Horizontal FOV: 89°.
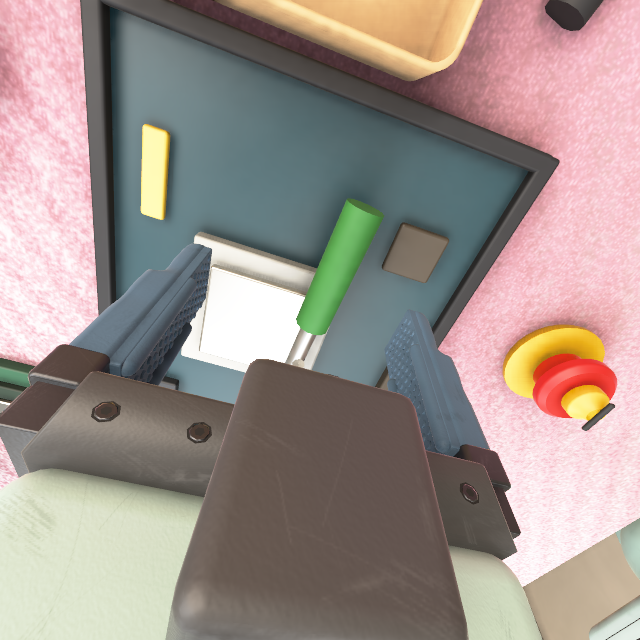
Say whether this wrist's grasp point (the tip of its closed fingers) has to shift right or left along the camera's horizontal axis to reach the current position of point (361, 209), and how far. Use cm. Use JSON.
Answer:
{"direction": "right", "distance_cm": 2.7}

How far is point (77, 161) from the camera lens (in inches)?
7.78

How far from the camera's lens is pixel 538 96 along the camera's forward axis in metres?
0.171

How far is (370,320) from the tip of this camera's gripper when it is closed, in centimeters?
9.0

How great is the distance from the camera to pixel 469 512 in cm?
6.9

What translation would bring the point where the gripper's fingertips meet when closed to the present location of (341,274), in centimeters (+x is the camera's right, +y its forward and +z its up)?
(1.9, 2.2, 1.7)

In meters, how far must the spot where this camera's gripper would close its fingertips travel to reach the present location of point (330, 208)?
0.071

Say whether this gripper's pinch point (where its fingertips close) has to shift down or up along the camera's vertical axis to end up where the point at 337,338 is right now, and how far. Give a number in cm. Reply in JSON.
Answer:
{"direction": "down", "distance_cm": 2.2}

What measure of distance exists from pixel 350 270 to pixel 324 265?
15mm

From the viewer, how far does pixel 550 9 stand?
0.491ft

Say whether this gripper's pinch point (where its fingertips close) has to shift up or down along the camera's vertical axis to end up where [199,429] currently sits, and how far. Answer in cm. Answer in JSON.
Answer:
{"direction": "down", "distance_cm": 3.0}

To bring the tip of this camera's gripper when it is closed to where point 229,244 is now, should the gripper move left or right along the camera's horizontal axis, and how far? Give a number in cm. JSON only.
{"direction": "left", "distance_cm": 5.0}

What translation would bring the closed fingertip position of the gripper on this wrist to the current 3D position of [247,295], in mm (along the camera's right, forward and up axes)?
(-41, 53, 8)

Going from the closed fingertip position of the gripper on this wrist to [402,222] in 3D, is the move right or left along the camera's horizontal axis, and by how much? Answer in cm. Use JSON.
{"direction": "right", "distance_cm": 5.7}

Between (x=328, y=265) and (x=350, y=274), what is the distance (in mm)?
13

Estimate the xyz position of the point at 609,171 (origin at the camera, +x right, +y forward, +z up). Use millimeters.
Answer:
(168, 188, 86)

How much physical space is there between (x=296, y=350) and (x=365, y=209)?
0.101m

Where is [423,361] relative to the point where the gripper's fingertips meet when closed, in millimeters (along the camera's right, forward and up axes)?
(47, -31, -24)

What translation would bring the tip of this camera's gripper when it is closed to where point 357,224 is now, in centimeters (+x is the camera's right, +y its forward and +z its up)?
(2.6, 0.7, 4.1)

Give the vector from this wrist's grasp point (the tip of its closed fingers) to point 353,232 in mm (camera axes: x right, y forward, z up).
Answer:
(24, 9, 37)
